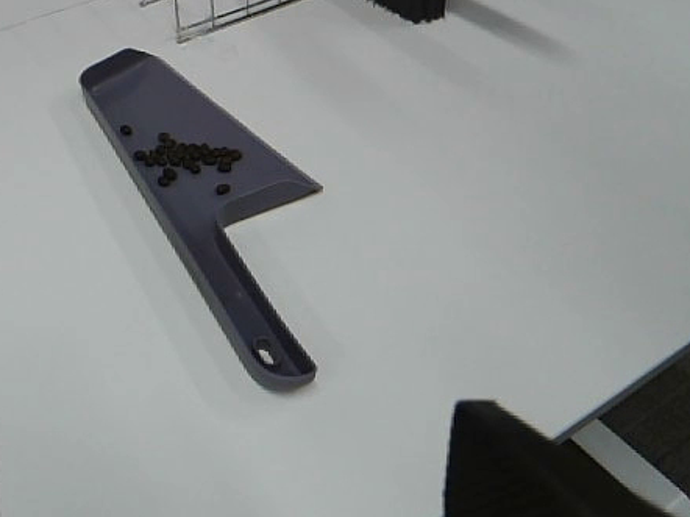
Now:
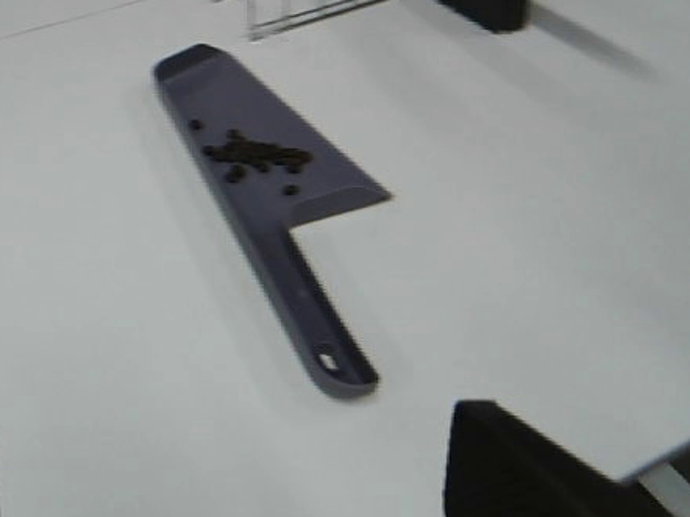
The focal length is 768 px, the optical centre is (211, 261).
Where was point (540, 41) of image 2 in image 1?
[462, 30]
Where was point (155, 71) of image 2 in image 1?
[82, 78]
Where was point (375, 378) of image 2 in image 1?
[312, 369]
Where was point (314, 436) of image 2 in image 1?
[256, 431]
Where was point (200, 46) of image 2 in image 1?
[127, 50]
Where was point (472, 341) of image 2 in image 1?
[405, 325]
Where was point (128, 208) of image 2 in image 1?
[61, 217]
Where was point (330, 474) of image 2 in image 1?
[272, 467]
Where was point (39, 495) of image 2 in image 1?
out of view
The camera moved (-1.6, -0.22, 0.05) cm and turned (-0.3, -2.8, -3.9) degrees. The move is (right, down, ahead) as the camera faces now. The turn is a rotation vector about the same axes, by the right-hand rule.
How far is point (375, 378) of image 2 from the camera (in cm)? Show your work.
In image 1: (312, 369)
Lens distortion: small
Without the rotation = (312, 369) rotated by (0.3, 2.8, 3.9) degrees = (343, 374)
Shift in x = 343 - 375 = -32 px
Pixels from centre = 343 - 211 = 132 px
Depth = (focal length * move right - pixels from centre * move ahead) / shift = (768 * (-1.6) - 132 * 0.05) / (-32) = (-1228.8 - 6.6) / (-32) = -1235.4 / (-32) = 38.6 cm
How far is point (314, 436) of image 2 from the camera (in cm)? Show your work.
In image 1: (256, 431)
Lens distortion: small
Without the rotation = (256, 431) rotated by (0.3, 2.8, 3.9) degrees = (282, 431)
Shift in x = 282 - 314 = -32 px
Pixels from centre = 282 - 211 = 71 px
Depth = (focal length * move right - pixels from centre * move ahead) / shift = (768 * (-1.6) - 71 * 0.05) / (-32) = (-1228.8 - 3.55) / (-32) = -1232.35 / (-32) = 38.5 cm
